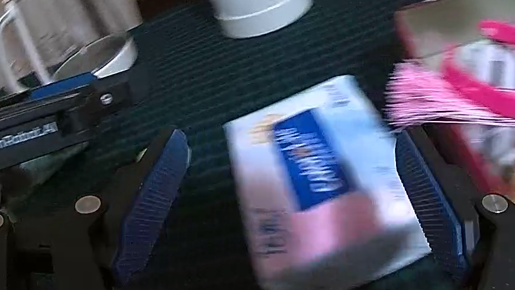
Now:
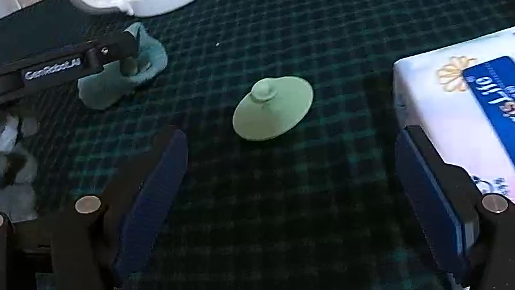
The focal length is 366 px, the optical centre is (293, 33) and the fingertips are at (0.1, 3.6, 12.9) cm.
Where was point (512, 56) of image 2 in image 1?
[318, 107]
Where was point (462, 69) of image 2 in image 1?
[270, 124]
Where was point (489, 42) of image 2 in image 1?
[302, 97]
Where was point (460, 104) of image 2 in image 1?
[260, 153]
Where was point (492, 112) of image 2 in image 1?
[285, 157]
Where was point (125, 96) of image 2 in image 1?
[55, 173]
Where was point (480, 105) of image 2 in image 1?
[276, 152]
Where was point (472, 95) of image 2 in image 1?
[271, 145]
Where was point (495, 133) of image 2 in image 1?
[286, 173]
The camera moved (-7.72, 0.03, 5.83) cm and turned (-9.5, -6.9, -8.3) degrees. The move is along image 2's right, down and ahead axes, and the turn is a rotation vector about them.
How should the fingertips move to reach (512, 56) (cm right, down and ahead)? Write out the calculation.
In image 1: (318, 107)
Lens distortion: too large to triangulate
Depth by eye ≈ 16.7 cm
Right of the camera ≈ 11.5 cm
Down from the camera ≈ 1.2 cm
Offset = (right, down, depth) − fingertips = (11.5, 1.2, 16.7) − (0.1, 3.6, 12.9) = (11.4, -2.4, 3.8) cm
Between the fingers? no
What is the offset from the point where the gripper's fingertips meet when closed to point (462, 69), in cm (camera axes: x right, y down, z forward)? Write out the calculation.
In image 1: (270, 124)
Lens distortion: too large to triangulate
Depth by eye ≈ 17.2 cm
Right of the camera ≈ 8.6 cm
Down from the camera ≈ 1.8 cm
Offset = (right, down, depth) − fingertips = (8.6, 1.8, 17.2) − (0.1, 3.6, 12.9) = (8.5, -1.8, 4.3) cm
Between the fingers? no
